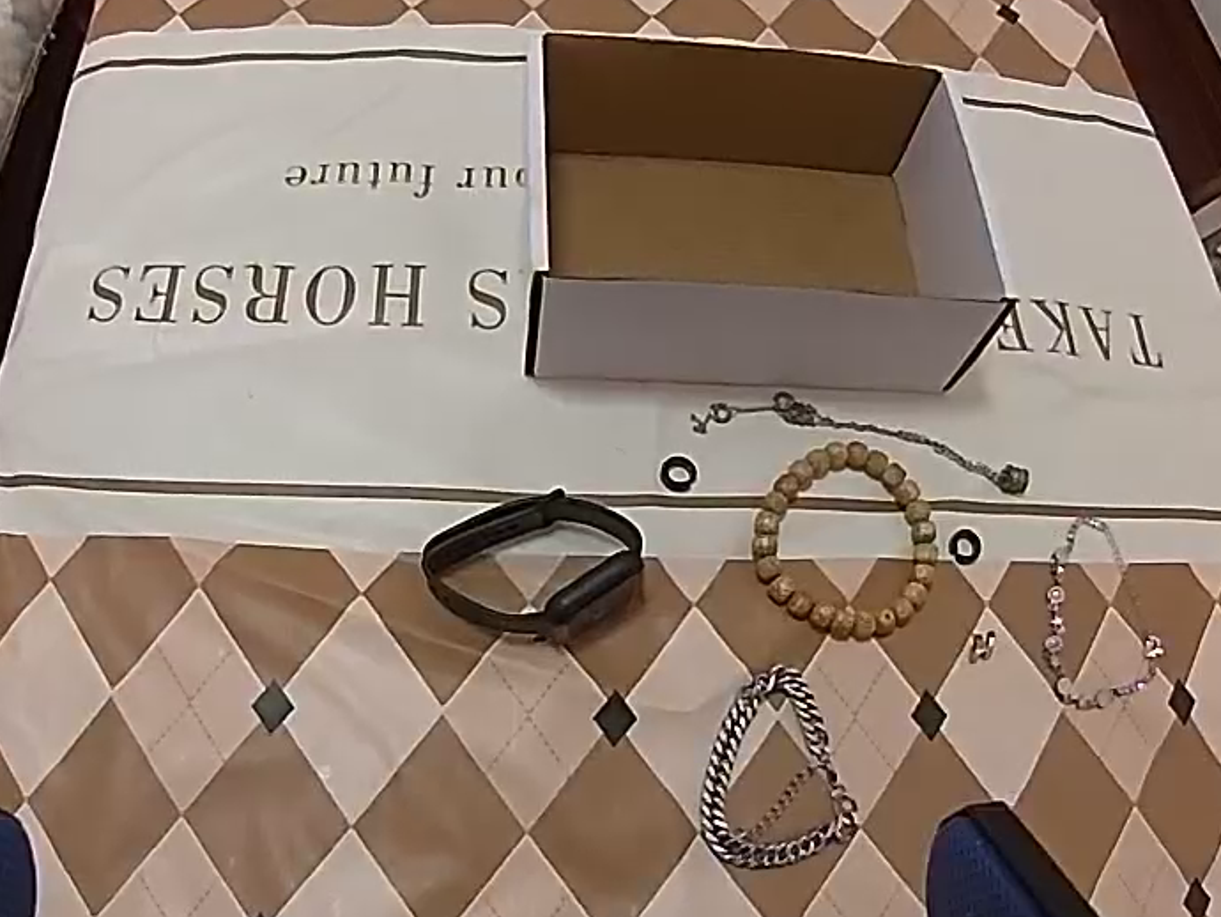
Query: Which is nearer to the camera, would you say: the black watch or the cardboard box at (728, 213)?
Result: black watch
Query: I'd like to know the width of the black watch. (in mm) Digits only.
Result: 72
